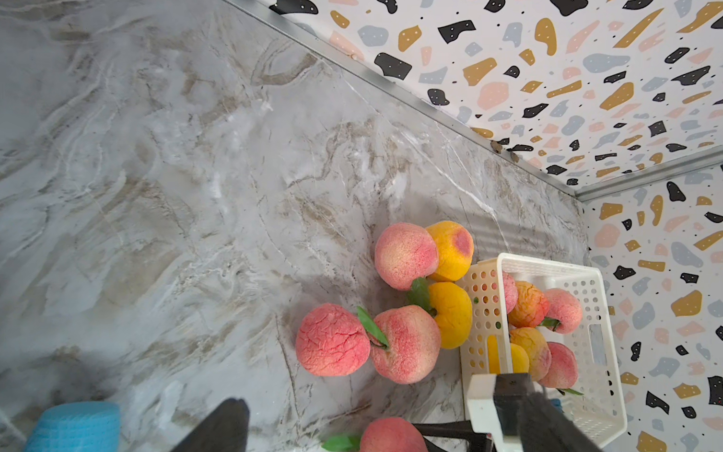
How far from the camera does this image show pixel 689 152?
632 millimetres

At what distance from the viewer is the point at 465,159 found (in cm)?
52.2

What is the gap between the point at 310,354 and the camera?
27.5cm

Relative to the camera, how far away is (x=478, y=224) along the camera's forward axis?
0.509 m

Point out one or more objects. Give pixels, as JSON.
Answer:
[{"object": "basket", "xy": [552, 269]}]

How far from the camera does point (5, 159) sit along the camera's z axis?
9.02 inches

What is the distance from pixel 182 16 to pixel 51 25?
9.4 centimetres

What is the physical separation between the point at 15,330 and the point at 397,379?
0.277 metres

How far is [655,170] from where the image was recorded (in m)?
0.693

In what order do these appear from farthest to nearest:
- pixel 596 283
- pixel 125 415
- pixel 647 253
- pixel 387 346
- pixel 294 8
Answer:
pixel 647 253 > pixel 596 283 > pixel 294 8 > pixel 387 346 > pixel 125 415

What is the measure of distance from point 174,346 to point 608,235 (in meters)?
0.926

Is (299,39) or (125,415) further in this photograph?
(299,39)

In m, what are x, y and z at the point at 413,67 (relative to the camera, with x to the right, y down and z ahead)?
(0.077, -0.213, 0.462)

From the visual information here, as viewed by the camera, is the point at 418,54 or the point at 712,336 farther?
the point at 712,336

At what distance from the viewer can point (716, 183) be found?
2.030 ft

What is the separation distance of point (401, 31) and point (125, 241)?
366 millimetres

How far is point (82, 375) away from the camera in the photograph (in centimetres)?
22.7

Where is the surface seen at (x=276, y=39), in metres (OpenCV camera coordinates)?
(-0.091, -0.191, 0.364)
